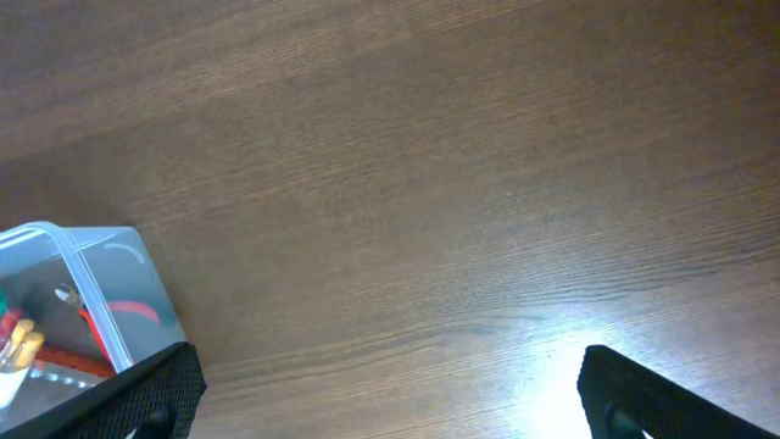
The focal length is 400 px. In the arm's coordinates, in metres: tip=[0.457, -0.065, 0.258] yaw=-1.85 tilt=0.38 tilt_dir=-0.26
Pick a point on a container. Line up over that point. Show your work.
Container: pixel (79, 279)
Where the gripper would land: (390, 242)
Gap right in the image ≈ -0.212 m
Gap up in the image ≈ -0.017 m
Image right, in the arm's axes = (cos(yaw), sin(yaw)) = (cos(-1.85), sin(-1.85)) = (-0.276, -0.961)
Image up, in the arm's axes = (-sin(yaw), cos(yaw)) = (0.961, -0.276)
Move = gap right × image right + gap up × image up = -0.212 × (-0.276, -0.961) + (-0.017) × (0.961, -0.276) = (0.042, 0.208) m
Target = tip + move = (0.457, -0.065) + (0.042, 0.208) = (0.499, 0.143) m
Distance to move = √(0.042² + 0.208²) = 0.212 m
Lined up before the move (within 0.02 m)? 0.212 ≥ 0.02, so no
